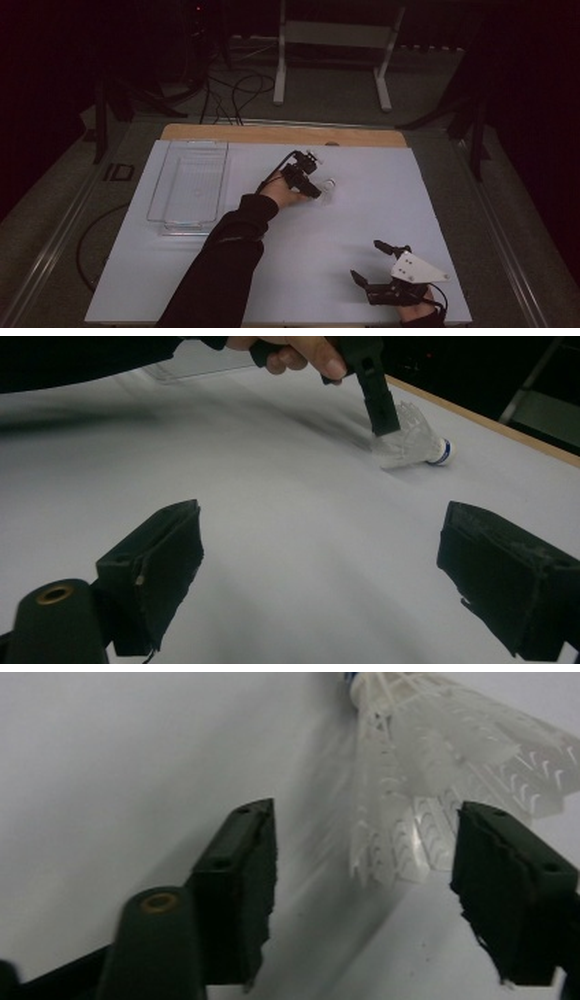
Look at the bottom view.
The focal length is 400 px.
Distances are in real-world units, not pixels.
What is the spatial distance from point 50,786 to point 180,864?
1.86 inches

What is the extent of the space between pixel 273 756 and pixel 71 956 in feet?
0.271

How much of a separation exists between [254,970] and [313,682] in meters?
0.098

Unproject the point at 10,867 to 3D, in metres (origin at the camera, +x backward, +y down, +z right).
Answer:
(-0.126, 0.009, -0.081)

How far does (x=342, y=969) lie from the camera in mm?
119

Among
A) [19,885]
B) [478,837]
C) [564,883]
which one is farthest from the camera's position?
[19,885]

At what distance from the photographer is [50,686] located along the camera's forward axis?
0.136 metres

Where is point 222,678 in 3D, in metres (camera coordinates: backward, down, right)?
(-0.137, -0.054, -0.022)

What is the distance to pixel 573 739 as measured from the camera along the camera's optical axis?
13.0cm

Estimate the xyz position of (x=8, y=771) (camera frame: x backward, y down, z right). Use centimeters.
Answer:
(-13.1, -2.0, -8.6)

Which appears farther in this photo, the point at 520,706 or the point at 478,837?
the point at 520,706

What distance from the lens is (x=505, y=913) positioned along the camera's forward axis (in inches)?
2.86

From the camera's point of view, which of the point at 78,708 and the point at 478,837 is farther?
the point at 78,708

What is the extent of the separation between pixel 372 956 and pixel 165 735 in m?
0.095

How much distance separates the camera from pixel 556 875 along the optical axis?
6.3 cm

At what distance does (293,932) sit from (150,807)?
0.191 feet

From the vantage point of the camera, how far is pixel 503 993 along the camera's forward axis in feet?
0.385

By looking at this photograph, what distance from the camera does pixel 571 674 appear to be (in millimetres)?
137

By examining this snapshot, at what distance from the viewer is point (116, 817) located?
12.8 centimetres

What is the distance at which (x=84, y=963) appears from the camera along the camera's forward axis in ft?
0.225

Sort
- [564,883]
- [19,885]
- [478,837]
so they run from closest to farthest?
[564,883]
[478,837]
[19,885]

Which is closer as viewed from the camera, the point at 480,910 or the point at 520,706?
the point at 480,910

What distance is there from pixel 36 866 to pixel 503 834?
127 mm
